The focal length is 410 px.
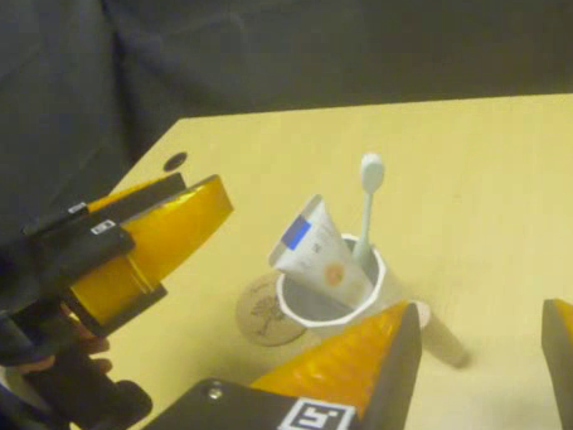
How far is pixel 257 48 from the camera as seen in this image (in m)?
0.71

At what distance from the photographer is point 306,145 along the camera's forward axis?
54.6cm

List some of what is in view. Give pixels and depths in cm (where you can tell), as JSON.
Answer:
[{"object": "cup", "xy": [331, 296]}, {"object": "coaster", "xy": [263, 313], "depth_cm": 37.0}]

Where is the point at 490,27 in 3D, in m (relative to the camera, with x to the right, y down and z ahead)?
(0.241, -0.272, 0.426)

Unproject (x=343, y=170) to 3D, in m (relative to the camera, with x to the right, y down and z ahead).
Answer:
(0.065, -0.058, 0.470)

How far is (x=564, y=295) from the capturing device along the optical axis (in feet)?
0.78

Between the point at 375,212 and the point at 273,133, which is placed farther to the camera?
the point at 273,133

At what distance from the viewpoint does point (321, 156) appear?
20.07 inches

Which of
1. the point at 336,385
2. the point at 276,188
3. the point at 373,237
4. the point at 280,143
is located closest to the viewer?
the point at 336,385

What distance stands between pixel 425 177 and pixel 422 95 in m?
0.24

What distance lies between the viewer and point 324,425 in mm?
79

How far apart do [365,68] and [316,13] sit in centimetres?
12.9

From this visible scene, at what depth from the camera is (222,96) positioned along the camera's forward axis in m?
0.88

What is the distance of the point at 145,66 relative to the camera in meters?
1.00

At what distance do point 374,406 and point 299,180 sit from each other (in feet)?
1.36

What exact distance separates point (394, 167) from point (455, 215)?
0.11 m

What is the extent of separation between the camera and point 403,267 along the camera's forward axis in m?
0.34

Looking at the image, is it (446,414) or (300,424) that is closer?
(300,424)
